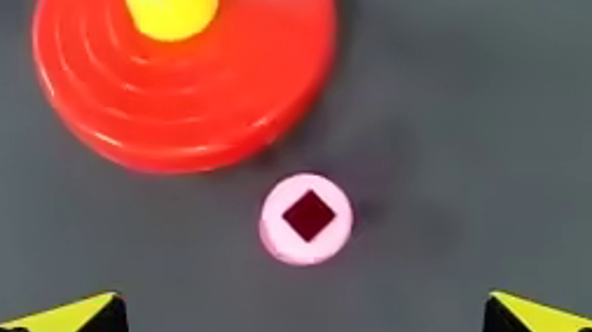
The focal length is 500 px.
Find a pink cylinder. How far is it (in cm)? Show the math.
Pixel: (307, 220)
Endpoints: (260, 219), (352, 219)
Size in the image = 352 - 260 = 92 px
Actual size ≈ 3.6 cm
Depth = focal length · actual size / size in the image = 500 · 3.6 / 92 = 19.6 cm
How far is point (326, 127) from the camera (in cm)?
26.1
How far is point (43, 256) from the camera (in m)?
0.23
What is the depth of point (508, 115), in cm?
27.4
